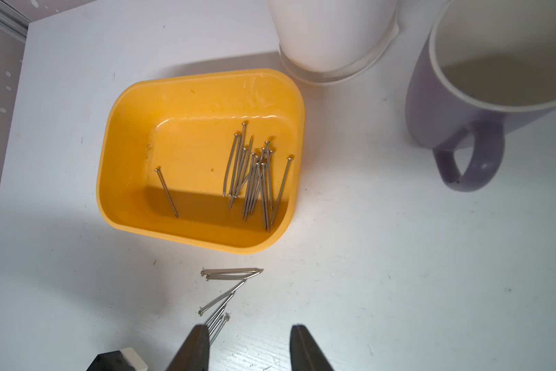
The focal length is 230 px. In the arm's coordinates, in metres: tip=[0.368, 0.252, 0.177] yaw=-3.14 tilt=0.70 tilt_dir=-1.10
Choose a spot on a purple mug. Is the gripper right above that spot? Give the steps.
Purple mug: pixel (452, 107)
Where the gripper would land: (303, 278)
Offset right in the picture: about 0.104 m
Offset up in the picture: about 0.112 m
Picture right, in the arm's axes = (cos(yaw), sin(yaw)) = (cos(-3.14), sin(-3.14)) = (-1.000, -0.002)
Picture up, in the arm's axes = (-sin(yaw), cos(yaw)) = (0.002, -1.000)
Move = offset right * picture right + offset up * picture up = 0.104 * (-1.000, -0.002) + 0.112 * (0.002, -1.000) = (-0.104, -0.112) m
Goal = tip + move = (0.368, 0.252) + (-0.104, -0.112) = (0.264, 0.140) m
Distance to move = sqrt((-0.104)^2 + (-0.112)^2) = 0.153 m
Lined up (within 0.02 m)? 0.153 >= 0.02, so no
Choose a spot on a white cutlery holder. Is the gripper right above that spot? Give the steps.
White cutlery holder: pixel (331, 35)
Where the gripper would land: (303, 278)
Offset right in the picture: about 0.037 m
Offset up in the picture: about 0.194 m
Picture right, in the arm's axes = (cos(yaw), sin(yaw)) = (cos(-3.14), sin(-3.14)) = (-1.000, -0.002)
Picture up, in the arm's axes = (-sin(yaw), cos(yaw)) = (0.002, -1.000)
Move = offset right * picture right + offset up * picture up = 0.037 * (-1.000, -0.002) + 0.194 * (0.002, -1.000) = (-0.037, -0.194) m
Goal = tip + move = (0.368, 0.252) + (-0.037, -0.194) = (0.331, 0.058) m
Distance to move = sqrt((-0.037)^2 + (-0.194)^2) = 0.197 m
Lined up (within 0.02 m)? 0.197 >= 0.02, so no
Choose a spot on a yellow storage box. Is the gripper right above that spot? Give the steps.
Yellow storage box: pixel (111, 143)
Where the gripper would land: (303, 278)
Offset right in the picture: about -0.223 m
Offset up in the picture: about 0.146 m
Picture right, in the arm's axes = (cos(yaw), sin(yaw)) = (cos(-3.14), sin(-3.14)) = (-1.000, -0.002)
Picture up, in the arm's axes = (-sin(yaw), cos(yaw)) = (0.002, -1.000)
Move = offset right * picture right + offset up * picture up = -0.223 * (-1.000, -0.002) + 0.146 * (0.002, -1.000) = (0.223, -0.146) m
Goal = tip + move = (0.368, 0.252) + (0.223, -0.146) = (0.591, 0.106) m
Distance to move = sqrt(0.223^2 + (-0.146)^2) = 0.267 m
Lined up (within 0.02 m)? 0.267 >= 0.02, so no
